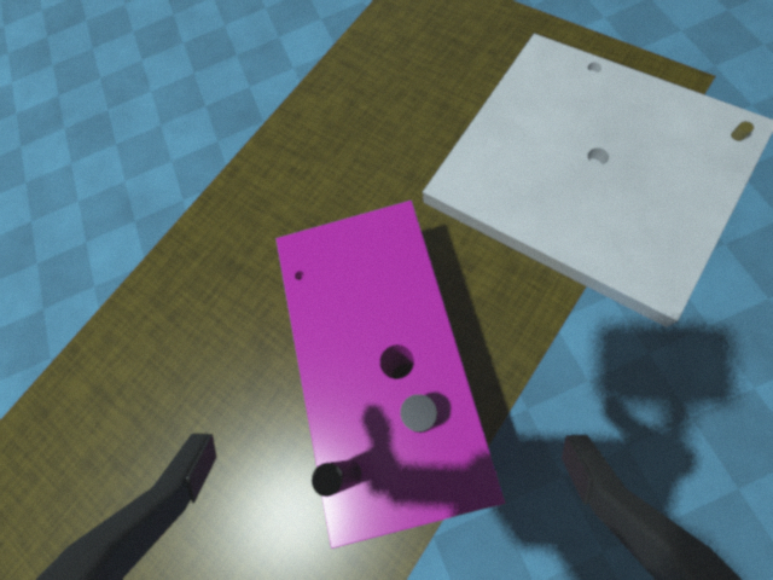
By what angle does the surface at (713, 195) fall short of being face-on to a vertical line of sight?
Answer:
Roughly 0 degrees
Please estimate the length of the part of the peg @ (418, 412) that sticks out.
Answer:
Roughly 2cm
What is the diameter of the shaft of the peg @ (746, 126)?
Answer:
Roughly 1cm
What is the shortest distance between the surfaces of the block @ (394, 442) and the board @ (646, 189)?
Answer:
Roughly 3cm
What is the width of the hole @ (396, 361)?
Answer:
Roughly 2cm
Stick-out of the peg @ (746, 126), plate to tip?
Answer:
Roughly 1cm
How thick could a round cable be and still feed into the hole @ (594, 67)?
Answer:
Roughly 1cm
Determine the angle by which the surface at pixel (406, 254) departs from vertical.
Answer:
Roughly 90 degrees
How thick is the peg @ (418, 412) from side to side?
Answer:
Roughly 2cm
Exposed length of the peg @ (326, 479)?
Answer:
Roughly 5cm
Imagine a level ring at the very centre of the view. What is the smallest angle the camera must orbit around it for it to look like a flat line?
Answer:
Roughly 69 degrees
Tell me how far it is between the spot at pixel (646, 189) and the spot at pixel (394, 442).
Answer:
Roughly 25cm
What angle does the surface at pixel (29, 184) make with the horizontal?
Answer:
Roughly 0 degrees
